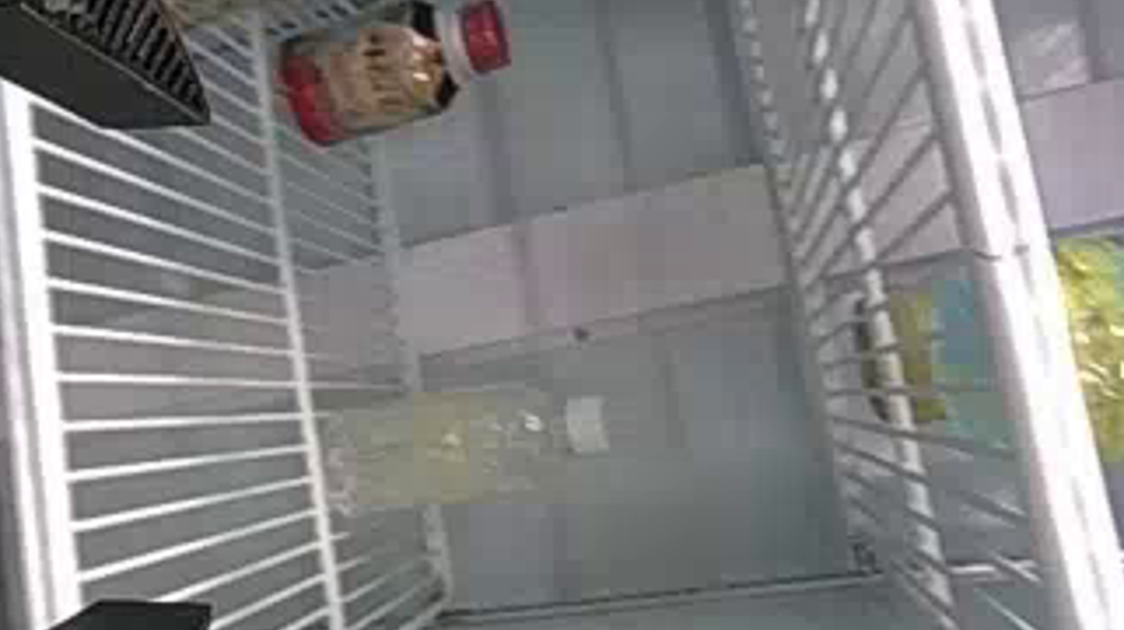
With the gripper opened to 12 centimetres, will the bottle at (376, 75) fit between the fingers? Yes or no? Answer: Yes.
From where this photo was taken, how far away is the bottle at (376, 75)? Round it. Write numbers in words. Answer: Forty-two centimetres.
